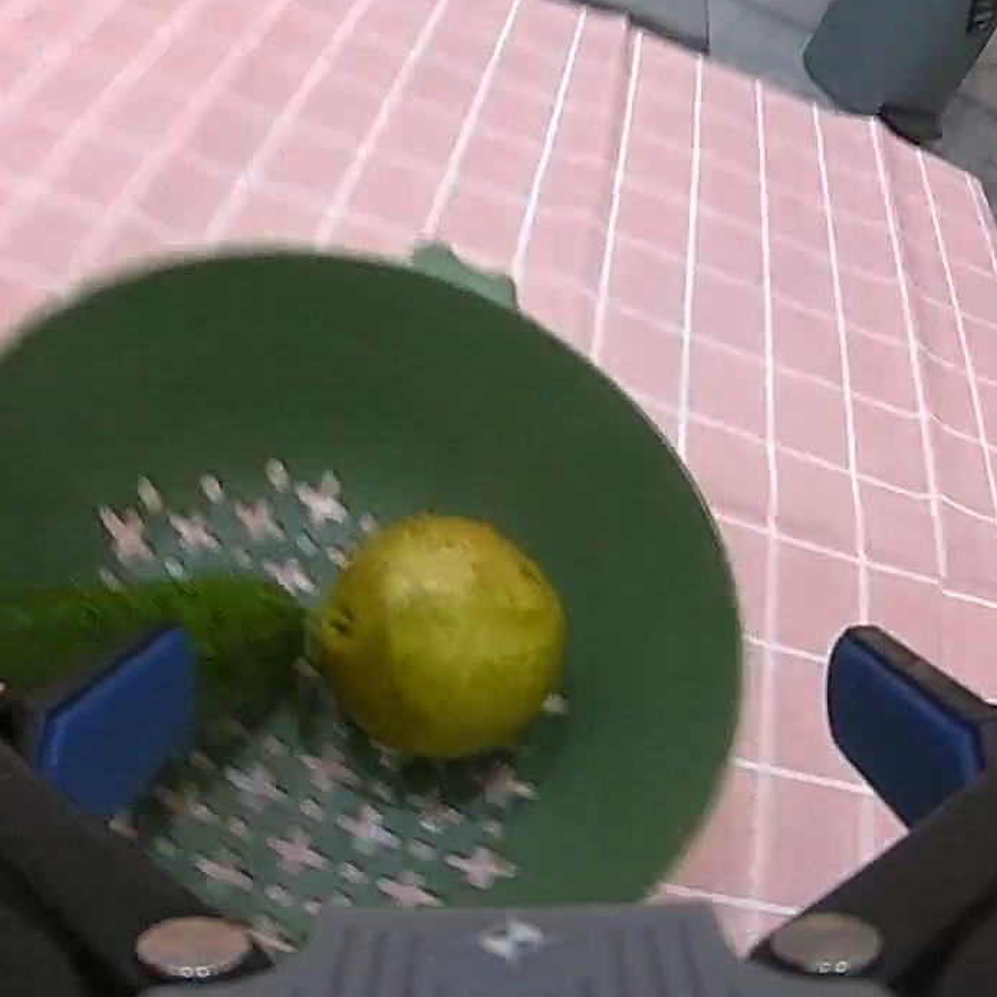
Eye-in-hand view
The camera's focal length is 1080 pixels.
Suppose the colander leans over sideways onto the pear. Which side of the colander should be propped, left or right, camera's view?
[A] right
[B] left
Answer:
B
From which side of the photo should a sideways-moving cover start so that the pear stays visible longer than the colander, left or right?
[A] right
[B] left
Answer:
A
